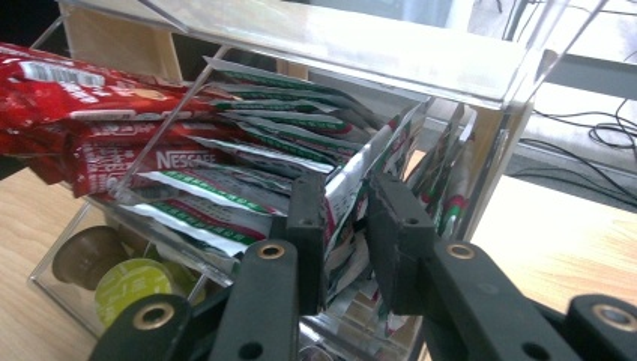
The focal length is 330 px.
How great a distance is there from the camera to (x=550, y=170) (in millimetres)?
1520

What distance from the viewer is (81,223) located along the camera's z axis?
26.3cm

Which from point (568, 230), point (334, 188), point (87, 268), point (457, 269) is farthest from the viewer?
point (568, 230)

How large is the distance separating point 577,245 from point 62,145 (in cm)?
47.7

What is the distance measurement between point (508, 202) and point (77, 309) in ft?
1.530

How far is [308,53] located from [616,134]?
2.288m

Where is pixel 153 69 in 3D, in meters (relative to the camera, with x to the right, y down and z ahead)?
(-0.135, -0.091, 0.267)

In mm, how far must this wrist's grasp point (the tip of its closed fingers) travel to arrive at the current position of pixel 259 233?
32

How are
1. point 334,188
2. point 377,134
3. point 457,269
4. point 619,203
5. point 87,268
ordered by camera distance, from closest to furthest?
point 457,269 → point 334,188 → point 377,134 → point 87,268 → point 619,203

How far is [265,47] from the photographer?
144mm

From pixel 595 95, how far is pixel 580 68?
0.811 meters

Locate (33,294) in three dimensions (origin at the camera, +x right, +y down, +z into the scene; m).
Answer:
(-0.279, 0.112, 0.319)

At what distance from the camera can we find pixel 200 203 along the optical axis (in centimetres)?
14.1

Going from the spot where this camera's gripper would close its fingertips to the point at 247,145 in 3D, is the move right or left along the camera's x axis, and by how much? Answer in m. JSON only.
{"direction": "left", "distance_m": 0.043}

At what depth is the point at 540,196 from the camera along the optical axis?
0.434 meters

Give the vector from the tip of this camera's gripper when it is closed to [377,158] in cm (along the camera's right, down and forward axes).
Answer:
(1.2, -1.4, 0.4)

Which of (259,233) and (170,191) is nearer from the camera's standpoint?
(259,233)

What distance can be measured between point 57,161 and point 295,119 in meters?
0.102

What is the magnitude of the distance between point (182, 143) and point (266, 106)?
1.83 inches

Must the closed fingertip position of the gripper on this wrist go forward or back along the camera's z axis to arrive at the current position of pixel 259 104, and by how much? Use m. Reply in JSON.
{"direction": "forward", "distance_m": 0.040}

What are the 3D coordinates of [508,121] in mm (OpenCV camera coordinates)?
(63, -19, 107)

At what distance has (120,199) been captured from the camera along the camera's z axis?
0.138m

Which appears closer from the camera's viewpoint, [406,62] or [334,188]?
[334,188]

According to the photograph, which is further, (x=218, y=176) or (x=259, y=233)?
(x=218, y=176)

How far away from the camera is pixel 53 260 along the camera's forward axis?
0.818 feet

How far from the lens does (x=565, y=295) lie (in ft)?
1.070

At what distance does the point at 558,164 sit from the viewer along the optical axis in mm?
1551
